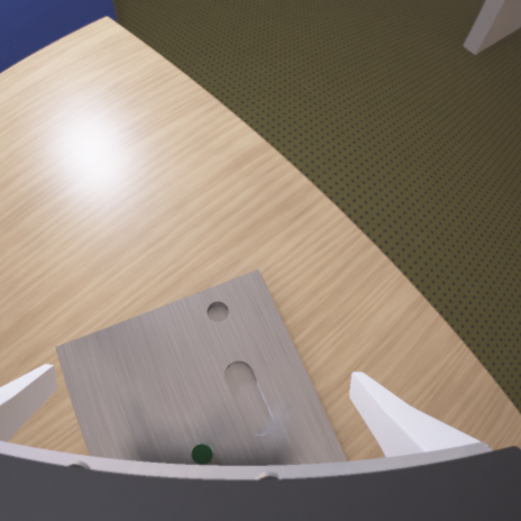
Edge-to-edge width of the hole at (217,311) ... 1.2 cm
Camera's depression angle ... 66°
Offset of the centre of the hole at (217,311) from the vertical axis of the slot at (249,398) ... 5.0 cm
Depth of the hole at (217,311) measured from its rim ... 0.8 cm
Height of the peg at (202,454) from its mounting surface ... 1.5 cm
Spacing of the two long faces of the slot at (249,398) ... 1.5 cm
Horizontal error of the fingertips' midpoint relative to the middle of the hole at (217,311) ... 4.7 cm
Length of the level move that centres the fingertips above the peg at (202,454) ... 2.8 cm
